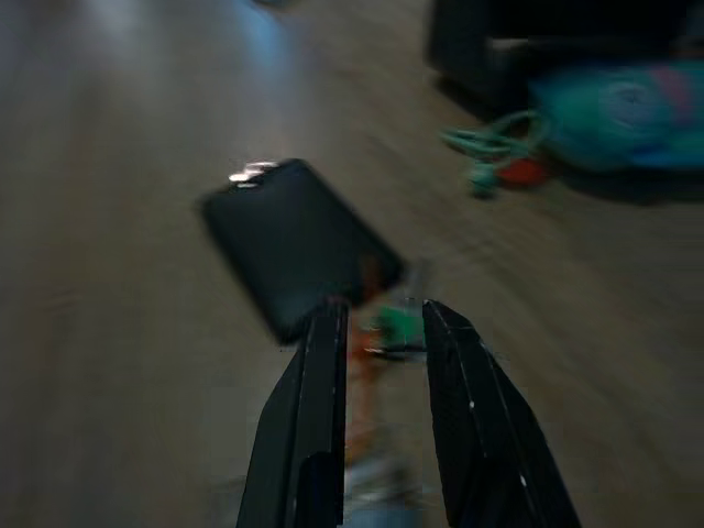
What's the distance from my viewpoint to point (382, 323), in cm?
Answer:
18.1cm
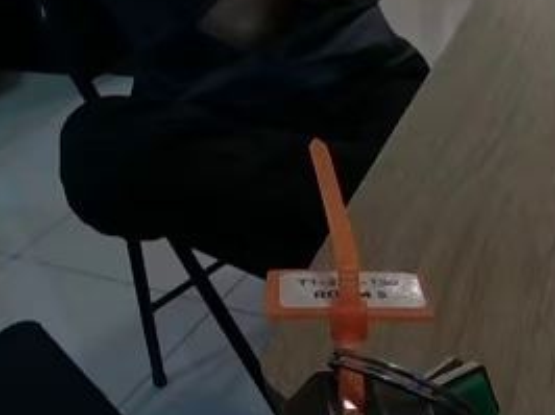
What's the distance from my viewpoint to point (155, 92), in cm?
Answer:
99.8cm
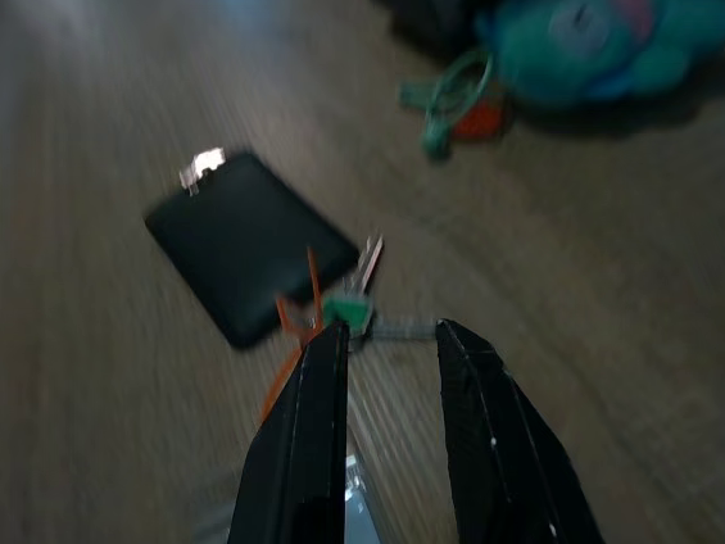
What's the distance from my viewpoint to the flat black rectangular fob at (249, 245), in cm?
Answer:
23.4cm
